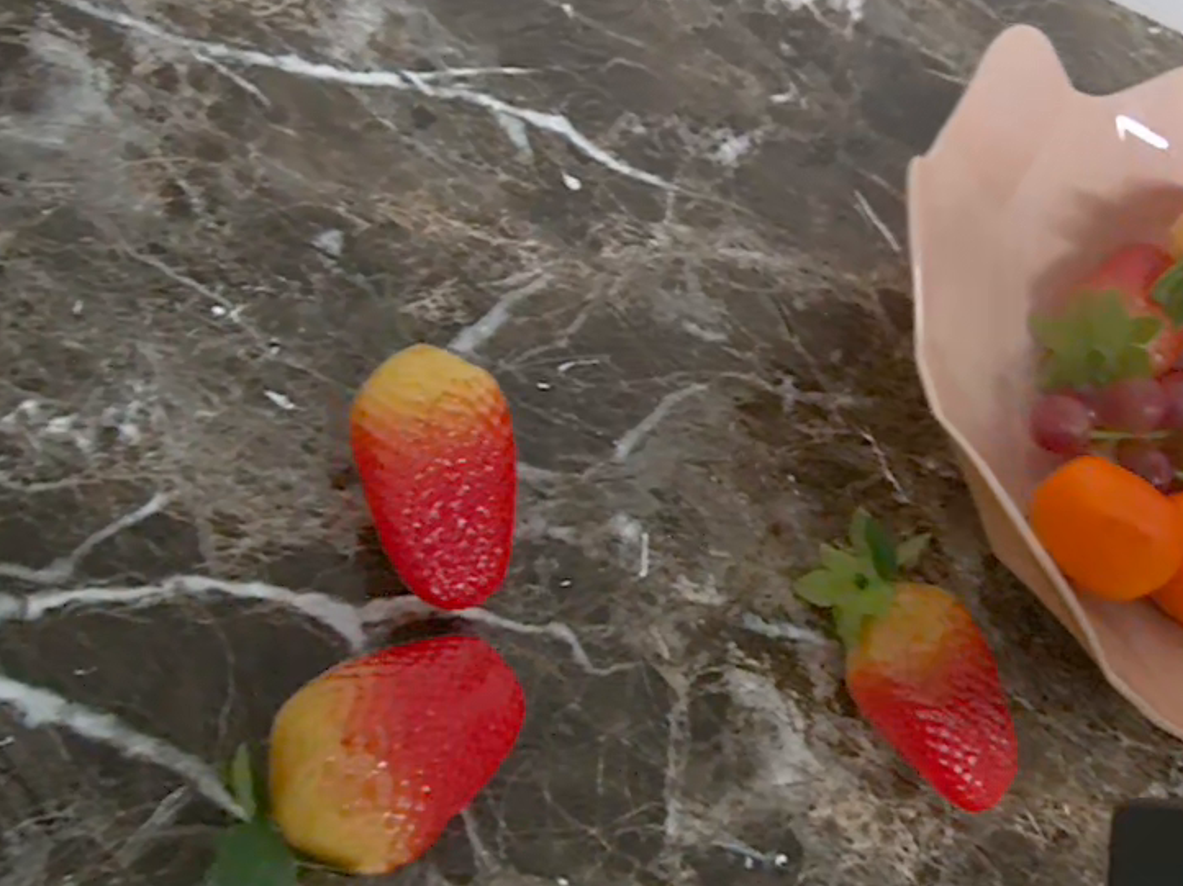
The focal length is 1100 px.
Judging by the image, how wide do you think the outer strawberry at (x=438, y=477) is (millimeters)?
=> 37
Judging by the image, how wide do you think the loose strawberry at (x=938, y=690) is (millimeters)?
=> 36
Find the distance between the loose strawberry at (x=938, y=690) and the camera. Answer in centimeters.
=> 28.2
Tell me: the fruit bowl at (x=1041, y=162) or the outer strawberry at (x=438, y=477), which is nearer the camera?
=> outer strawberry
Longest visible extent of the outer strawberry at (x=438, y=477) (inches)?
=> 2.4
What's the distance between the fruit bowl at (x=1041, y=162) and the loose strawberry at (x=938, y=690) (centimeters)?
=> 19.3
